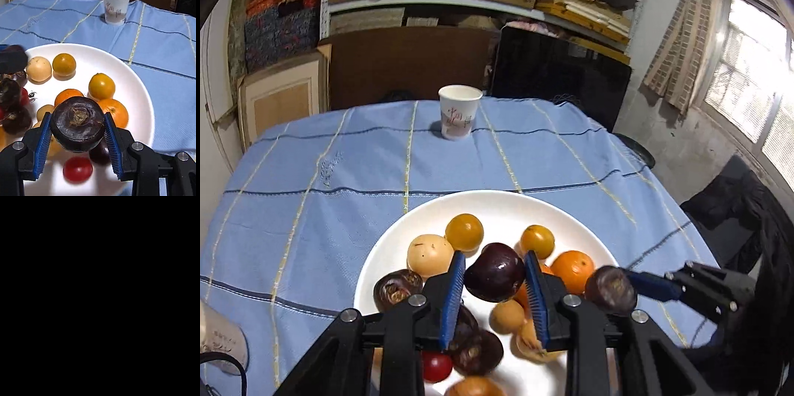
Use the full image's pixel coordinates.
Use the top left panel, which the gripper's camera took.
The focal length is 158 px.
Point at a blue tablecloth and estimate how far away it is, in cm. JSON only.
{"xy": [192, 94], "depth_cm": 22.1}
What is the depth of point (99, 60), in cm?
25.4
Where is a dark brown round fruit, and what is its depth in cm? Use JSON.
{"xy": [78, 127], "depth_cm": 10.2}
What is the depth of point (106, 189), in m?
0.12
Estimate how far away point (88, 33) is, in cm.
37.1
